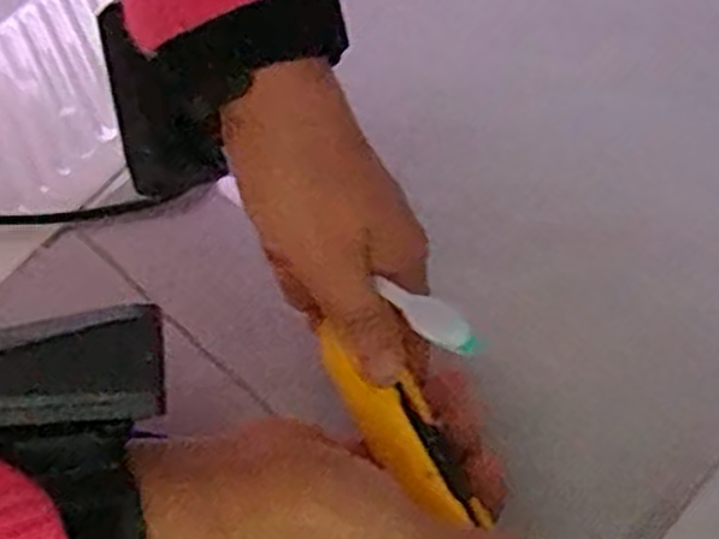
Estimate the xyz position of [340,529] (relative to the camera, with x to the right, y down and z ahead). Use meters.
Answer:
(-0.005, 0.082, 0.290)

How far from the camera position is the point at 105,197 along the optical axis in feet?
1.506

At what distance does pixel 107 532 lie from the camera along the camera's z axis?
0.278 metres

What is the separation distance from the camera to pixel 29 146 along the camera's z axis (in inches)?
18.89

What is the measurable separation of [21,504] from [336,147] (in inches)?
5.86

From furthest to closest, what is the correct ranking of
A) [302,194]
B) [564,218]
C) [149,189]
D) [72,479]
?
[564,218] > [149,189] > [302,194] > [72,479]

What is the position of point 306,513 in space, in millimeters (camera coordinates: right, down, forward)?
(-16, 76, 288)

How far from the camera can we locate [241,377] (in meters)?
0.427

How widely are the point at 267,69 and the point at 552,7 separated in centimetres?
19.7

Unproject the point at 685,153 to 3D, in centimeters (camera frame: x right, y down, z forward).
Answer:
(15.5, -5.5, 41.4)

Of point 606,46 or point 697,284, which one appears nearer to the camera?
point 697,284

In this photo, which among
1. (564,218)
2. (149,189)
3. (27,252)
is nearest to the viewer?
(149,189)

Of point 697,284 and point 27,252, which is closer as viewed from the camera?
point 697,284

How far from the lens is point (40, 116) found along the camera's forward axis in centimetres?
48.6

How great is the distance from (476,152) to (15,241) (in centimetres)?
22.4

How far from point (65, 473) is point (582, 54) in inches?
11.79

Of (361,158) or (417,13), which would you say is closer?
(361,158)

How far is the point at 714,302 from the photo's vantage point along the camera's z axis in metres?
0.392

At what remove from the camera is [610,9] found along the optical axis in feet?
1.446

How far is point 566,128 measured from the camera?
428mm

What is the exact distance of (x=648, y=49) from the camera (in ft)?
1.424

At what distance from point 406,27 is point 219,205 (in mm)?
125

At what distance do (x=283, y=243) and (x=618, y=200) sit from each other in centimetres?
17.3
